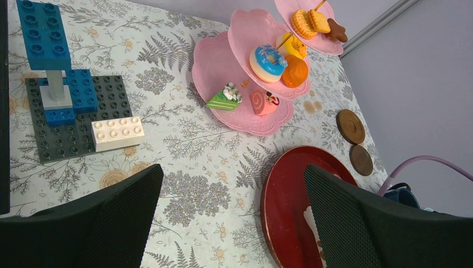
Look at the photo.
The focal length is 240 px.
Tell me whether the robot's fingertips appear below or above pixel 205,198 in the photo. above
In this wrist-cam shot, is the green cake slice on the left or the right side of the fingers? left
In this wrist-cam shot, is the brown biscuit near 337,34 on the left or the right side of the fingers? right
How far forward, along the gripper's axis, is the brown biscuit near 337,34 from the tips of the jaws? about 0.291 m
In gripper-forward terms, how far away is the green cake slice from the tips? about 0.265 m
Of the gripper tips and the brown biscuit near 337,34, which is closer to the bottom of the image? the gripper tips
